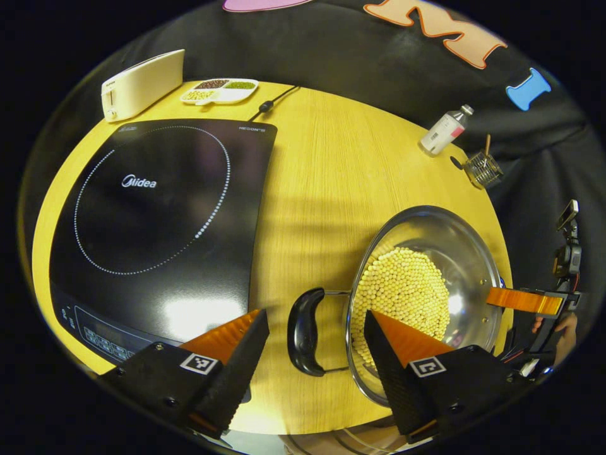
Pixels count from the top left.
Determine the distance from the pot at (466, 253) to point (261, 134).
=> ~32.9 centimetres
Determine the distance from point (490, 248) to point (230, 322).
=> ~51.6 centimetres
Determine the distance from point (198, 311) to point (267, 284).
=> ~8.0 centimetres
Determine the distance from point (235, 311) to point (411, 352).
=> ~12.4 centimetres
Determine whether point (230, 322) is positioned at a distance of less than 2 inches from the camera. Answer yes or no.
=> No
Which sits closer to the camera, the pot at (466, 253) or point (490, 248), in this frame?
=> The pot at (466, 253)
